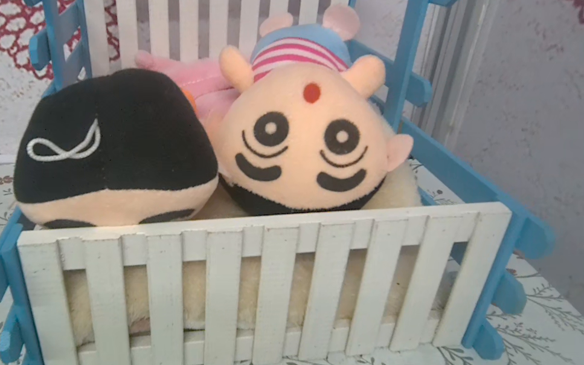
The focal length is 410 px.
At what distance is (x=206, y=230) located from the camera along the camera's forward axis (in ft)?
0.69

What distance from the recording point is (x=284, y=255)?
0.752 ft

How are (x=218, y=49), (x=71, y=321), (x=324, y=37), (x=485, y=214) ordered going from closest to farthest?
(x=71, y=321) < (x=485, y=214) < (x=324, y=37) < (x=218, y=49)

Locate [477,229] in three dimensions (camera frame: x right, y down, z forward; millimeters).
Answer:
(102, 24, 261)

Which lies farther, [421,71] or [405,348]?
[421,71]

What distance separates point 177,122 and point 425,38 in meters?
0.40

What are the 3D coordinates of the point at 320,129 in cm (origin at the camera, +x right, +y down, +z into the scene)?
(1.5, -3.1, 25.4)

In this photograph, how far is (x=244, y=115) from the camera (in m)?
0.26

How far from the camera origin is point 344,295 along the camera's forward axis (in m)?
0.26

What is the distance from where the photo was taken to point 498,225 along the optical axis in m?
0.26

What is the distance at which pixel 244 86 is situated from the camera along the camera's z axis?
323 millimetres

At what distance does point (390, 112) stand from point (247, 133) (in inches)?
6.40

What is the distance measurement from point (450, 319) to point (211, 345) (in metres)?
0.16

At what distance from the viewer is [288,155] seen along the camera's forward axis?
0.831ft

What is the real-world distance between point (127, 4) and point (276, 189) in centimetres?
25.4

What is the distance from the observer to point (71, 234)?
18.8 cm

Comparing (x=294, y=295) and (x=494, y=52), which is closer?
(x=294, y=295)

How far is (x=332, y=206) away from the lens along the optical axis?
0.27 metres

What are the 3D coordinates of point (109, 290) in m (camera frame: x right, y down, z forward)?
(-0.099, 0.054, 0.207)

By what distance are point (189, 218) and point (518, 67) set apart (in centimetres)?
37.8

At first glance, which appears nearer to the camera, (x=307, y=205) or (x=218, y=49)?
(x=307, y=205)

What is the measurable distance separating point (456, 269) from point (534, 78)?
23.6 centimetres

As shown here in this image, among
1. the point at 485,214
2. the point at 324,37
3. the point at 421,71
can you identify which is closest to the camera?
the point at 485,214
